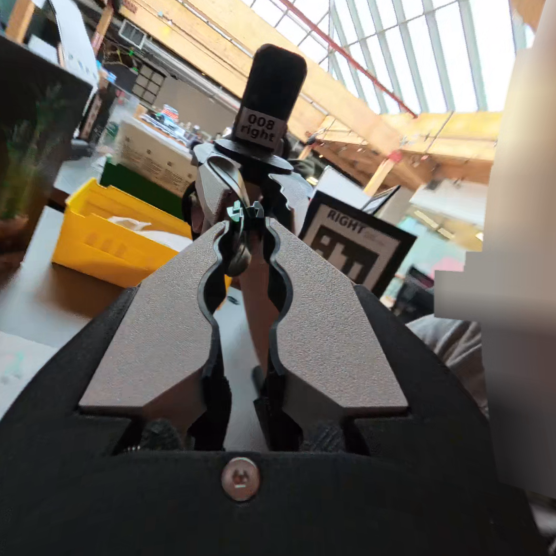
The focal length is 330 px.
**Question:** Estimate depth: the yellow plastic bin at pixel <114, 234>. (in metres)
**Answer:** 0.475 m

**Question:** From where this photo was taken, how far away is the thin leaf stem at pixel <242, 212> (metres)?
**Answer:** 0.148 m

**Question:** How far does pixel <133, 294> lie from the point of view of this shot (metres)?
**Answer:** 0.090 m

**Question:** Using depth, how far is the thin leaf stem at pixel <242, 212> from the yellow plastic bin at pixel <114, 234> (metres)?
**Answer:** 0.406 m

**Question:** Check which of pixel <258, 342> and pixel <219, 465> is farther from the camera.
**Answer:** pixel <258, 342>

**Question:** hey which is further back, pixel <74, 66> or pixel <338, 466>
**Answer:** pixel <74, 66>

**Question:** How do pixel <268, 192> and pixel <276, 268> compare, which is closer to the camera?
**Answer:** pixel <276, 268>

